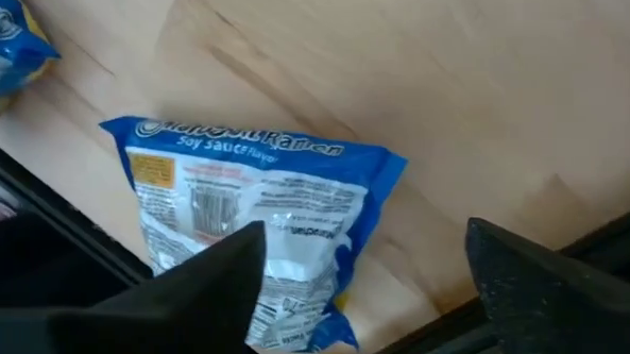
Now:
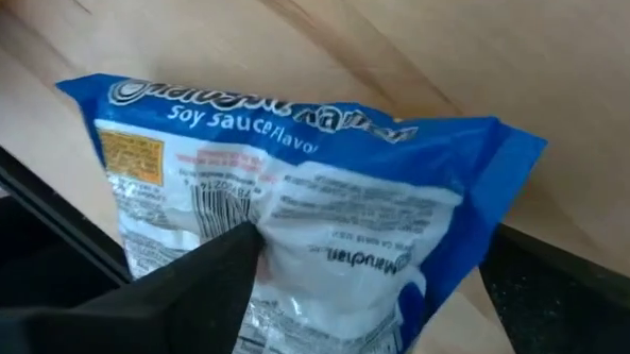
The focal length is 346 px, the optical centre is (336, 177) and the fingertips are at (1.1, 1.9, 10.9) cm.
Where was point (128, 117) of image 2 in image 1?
[149, 144]
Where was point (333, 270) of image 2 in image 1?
[294, 239]
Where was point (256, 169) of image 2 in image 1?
[236, 176]
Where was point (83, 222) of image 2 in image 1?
[94, 230]
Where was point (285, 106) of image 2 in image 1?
[255, 135]
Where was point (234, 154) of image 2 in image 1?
[220, 168]
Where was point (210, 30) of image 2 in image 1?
[196, 85]
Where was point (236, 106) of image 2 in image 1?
[222, 136]
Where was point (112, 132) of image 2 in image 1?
[138, 154]
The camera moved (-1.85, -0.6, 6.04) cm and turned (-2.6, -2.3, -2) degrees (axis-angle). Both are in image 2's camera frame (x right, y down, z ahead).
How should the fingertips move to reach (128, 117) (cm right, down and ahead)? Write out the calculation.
Match in image 1: (149, 144)
Lens distortion: small
Without the rotation = (149, 144) rotated by (2.6, 2.3, 2) degrees = (167, 123)
Parallax in x = 167 − 128 = 39 px
Pixels from centre = 167 − 336 = -169 px
Depth = (focal length × move right − pixels from centre × move ahead) ÷ parallax = (346 × (-1.85) − (-169) × 6.04) ÷ 39 = (-640.1 − (-1020.76)) ÷ 39 = 380.66 ÷ 39 = 9.8 cm
Right of the camera = (x − centre x) × depth ÷ focal length = (128 − 336) × 9.8 ÷ 346 = -5.9 cm
Down from the camera = (y − centre y) × depth ÷ focal length = (117 − 177) × 9.8 ÷ 346 = -1.7 cm
From the fingertips = (right, down, depth) − fingertips = (-5.9, -1.7, 9.8) − (1.1, 1.9, 10.9) = (-7.0, -3.6, -1.1) cm
Between the fingers? no
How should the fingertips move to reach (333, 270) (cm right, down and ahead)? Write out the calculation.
Match in image 1: (294, 239)
Lens distortion: small
Without the rotation = (294, 239) rotated by (2.6, 2.3, 2) degrees = (306, 221)
Parallax in y = 221 − 270 = -49 px
Pixels from centre = 221 − 177 = 44 px
Depth = (focal length × move down − pixels from centre × move ahead) ÷ parallax = (346 × (-0.6) − 44 × 6.04) ÷ (-49) = (-207.6 − 265.76) ÷ (-49) = -473.36 ÷ (-49) = 9.7 cm
Right of the camera = (x − centre x) × depth ÷ focal length = (333 − 336) × 9.7 ÷ 346 = -0.1 cm
Down from the camera = (y − centre y) × depth ÷ focal length = (270 − 177) × 9.7 ÷ 346 = 2.6 cm
From the fingertips = (right, down, depth) − fingertips = (-0.1, 2.6, 9.7) − (1.1, 1.9, 10.9) = (-1.2, 0.7, -1.2) cm
Between the fingers? yes
